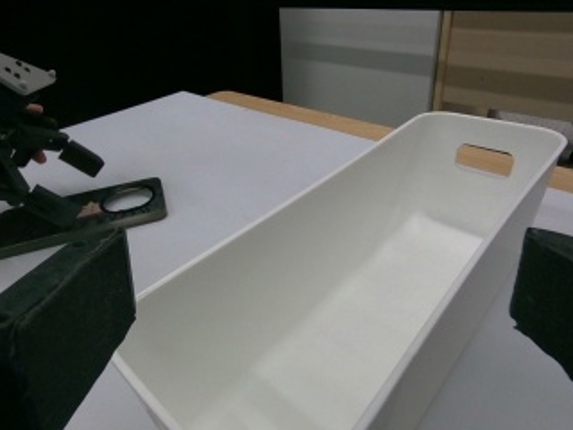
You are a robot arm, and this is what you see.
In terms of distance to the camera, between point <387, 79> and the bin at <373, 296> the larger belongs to point <387, 79>.
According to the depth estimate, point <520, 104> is 51.1 inches from the camera.
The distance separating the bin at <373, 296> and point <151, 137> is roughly 16.8 inches.
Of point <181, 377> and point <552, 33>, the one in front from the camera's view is point <181, 377>.
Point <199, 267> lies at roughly 6.7 inches from the camera.
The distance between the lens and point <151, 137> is 22.2 inches.
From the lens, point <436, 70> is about 55.5 inches away.
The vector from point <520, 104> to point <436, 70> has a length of 12.1 inches.
